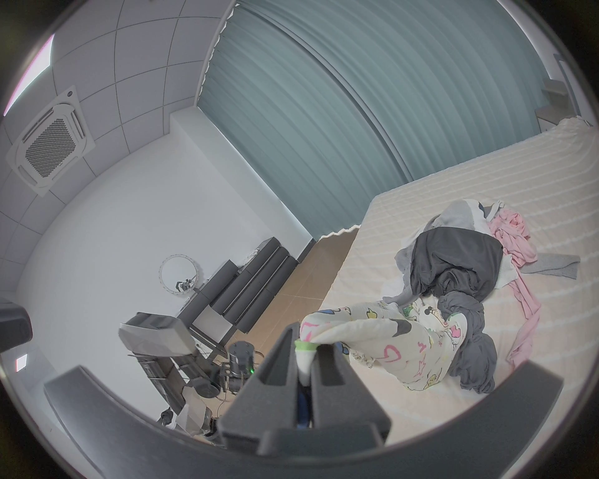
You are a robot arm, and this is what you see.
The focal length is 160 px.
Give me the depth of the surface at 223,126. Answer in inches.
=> Estimated at 72.8 inches.
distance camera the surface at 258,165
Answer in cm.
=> 206.1 centimeters from the camera.
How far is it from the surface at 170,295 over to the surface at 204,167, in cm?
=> That's roughly 175.0 centimeters.
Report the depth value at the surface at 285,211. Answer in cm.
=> Approximately 233.4 centimeters.
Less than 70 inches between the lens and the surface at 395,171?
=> yes
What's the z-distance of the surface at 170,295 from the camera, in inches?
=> It's 61.9 inches away.
